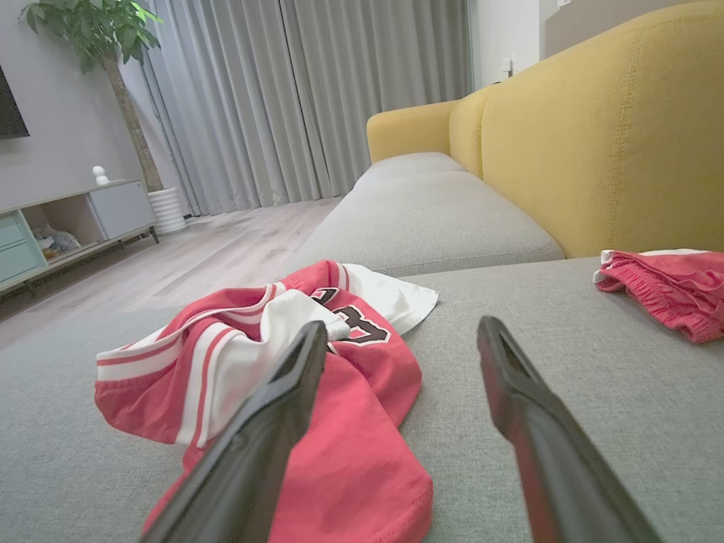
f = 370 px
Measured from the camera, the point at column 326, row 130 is 3709 millimetres away.
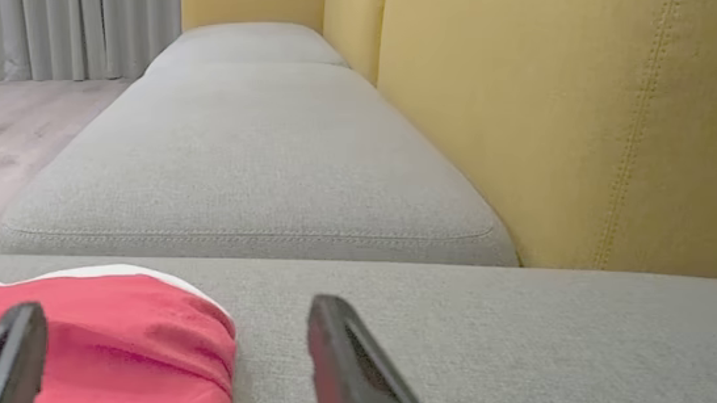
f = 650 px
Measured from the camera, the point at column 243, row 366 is 330 millimetres away.
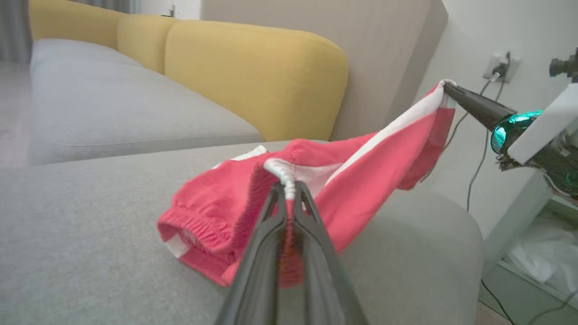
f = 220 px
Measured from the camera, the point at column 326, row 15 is 934 millimetres away.
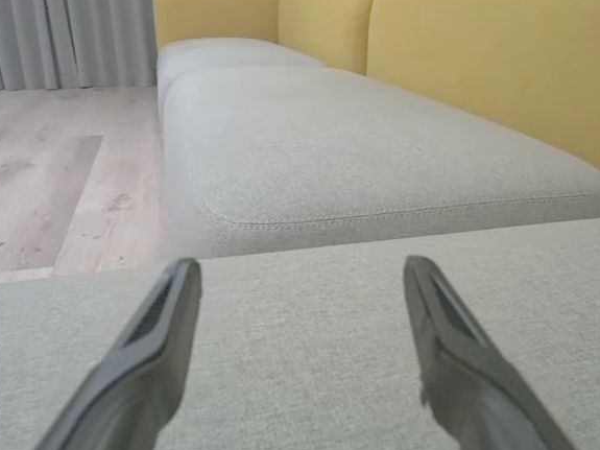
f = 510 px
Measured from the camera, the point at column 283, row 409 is 209 millimetres away.
